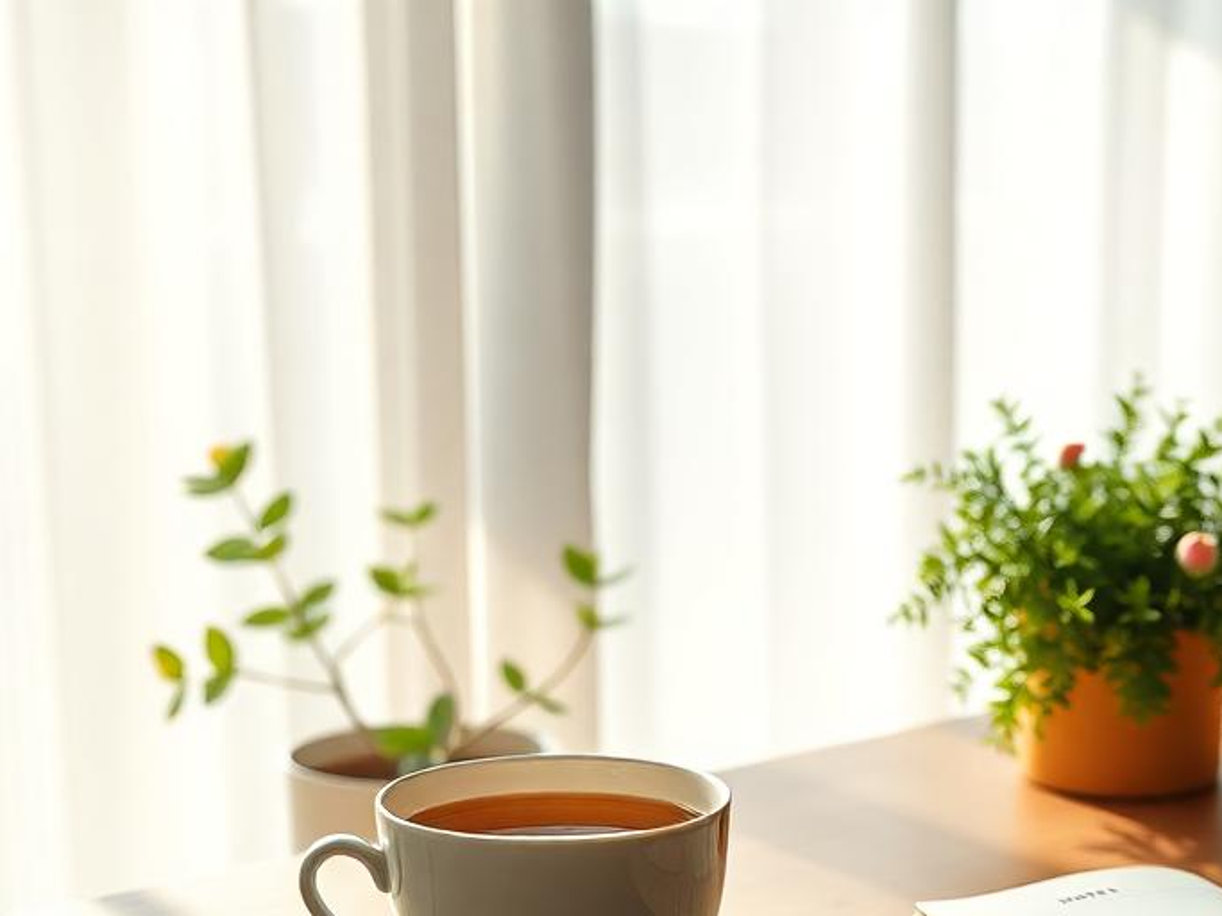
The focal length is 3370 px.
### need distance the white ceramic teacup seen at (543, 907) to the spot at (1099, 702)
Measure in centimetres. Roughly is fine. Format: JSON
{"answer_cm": 33}

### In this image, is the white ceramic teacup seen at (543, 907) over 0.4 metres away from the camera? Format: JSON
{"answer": true}

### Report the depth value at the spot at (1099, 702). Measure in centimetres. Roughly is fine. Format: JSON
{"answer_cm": 107}

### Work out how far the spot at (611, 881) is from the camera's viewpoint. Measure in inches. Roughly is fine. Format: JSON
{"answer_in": 30}

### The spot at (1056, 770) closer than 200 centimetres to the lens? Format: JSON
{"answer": true}

